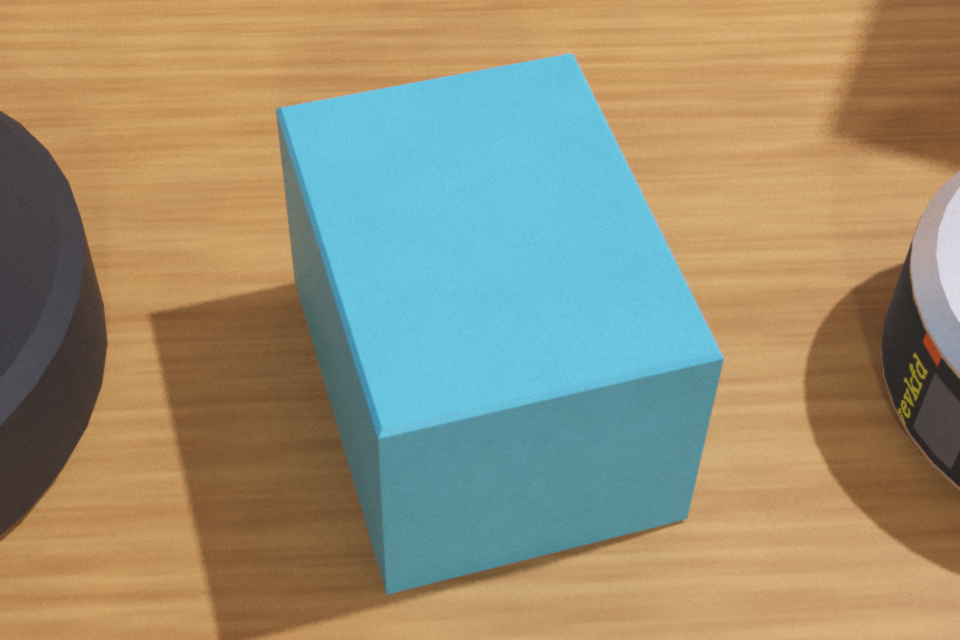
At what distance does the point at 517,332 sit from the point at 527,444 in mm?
19

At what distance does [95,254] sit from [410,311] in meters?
0.106

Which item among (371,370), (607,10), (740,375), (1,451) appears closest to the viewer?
(371,370)

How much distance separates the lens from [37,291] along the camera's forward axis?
0.294 meters

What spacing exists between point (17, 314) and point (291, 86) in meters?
0.113

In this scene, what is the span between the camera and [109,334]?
0.333 meters

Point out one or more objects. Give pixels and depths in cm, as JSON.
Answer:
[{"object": "block", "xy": [493, 319], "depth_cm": 26.9}]

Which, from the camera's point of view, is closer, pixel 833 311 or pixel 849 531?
pixel 849 531

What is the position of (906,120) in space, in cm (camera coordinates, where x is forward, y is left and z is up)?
(37.8, -10.2, 4.8)

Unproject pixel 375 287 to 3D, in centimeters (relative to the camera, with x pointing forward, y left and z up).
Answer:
(27.3, 1.8, 0.6)

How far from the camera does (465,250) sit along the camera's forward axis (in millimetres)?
279

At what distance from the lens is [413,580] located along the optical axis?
0.961 ft

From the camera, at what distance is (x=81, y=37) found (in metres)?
0.391

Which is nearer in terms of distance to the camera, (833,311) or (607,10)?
(833,311)

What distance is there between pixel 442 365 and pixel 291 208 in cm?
6.6

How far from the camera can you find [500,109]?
302 mm

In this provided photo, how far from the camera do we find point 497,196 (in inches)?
11.32

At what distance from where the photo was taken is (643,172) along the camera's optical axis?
0.366 meters
